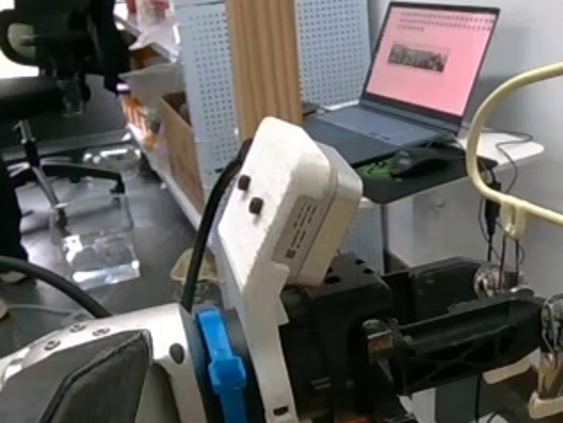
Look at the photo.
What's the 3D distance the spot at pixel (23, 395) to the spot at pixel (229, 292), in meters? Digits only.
0.166
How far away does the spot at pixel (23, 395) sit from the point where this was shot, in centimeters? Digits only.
7.9
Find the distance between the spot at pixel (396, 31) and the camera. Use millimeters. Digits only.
1559
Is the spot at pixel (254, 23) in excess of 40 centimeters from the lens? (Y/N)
Y.
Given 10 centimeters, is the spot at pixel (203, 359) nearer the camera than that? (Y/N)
N.
